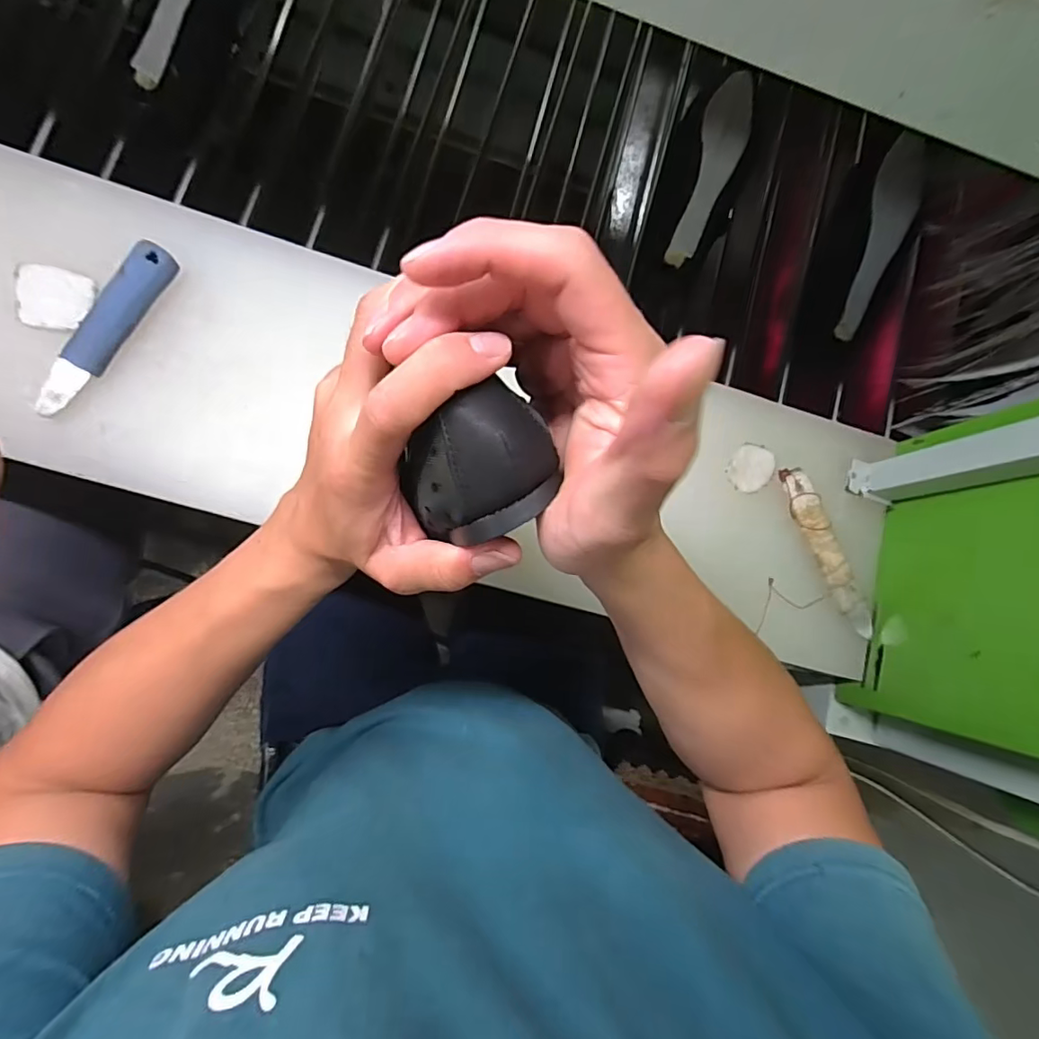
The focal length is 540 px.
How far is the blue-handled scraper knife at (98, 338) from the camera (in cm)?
42.5
